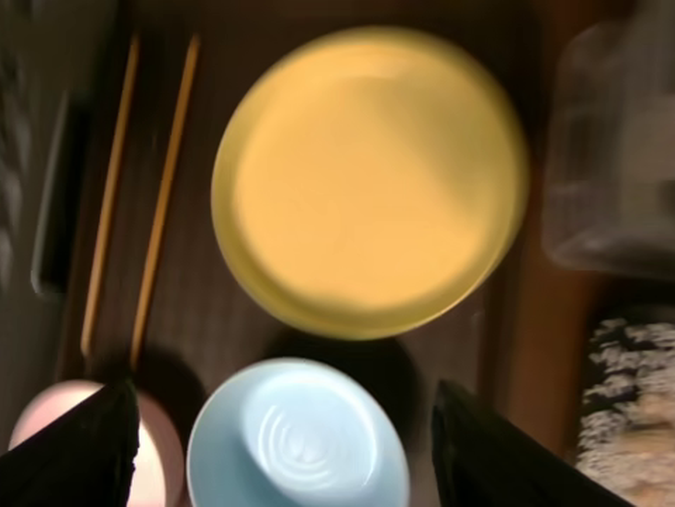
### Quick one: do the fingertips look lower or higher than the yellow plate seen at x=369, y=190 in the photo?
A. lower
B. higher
A

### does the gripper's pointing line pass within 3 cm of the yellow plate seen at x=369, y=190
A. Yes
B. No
B

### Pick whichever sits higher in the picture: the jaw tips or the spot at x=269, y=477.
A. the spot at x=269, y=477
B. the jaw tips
B

